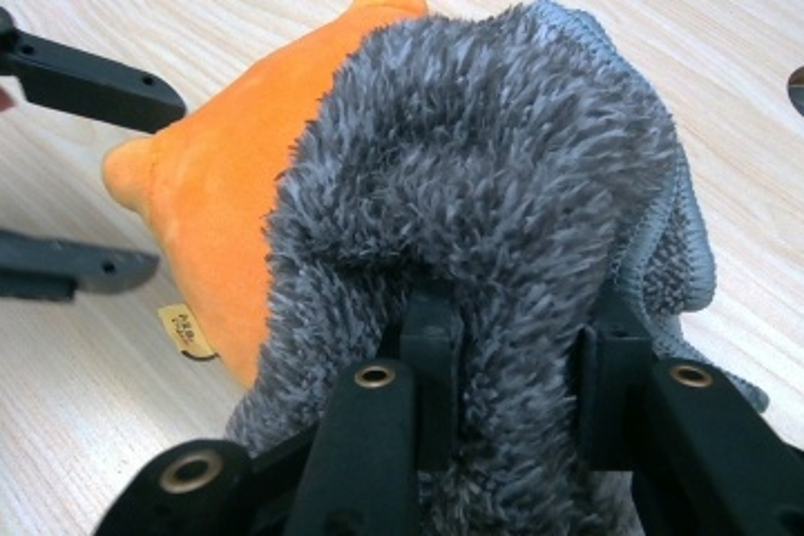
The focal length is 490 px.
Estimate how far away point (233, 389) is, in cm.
18.6
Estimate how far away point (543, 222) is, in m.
0.078
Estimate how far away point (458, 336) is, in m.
0.080
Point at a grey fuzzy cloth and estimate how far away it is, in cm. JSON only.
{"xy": [490, 170], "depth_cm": 8.0}
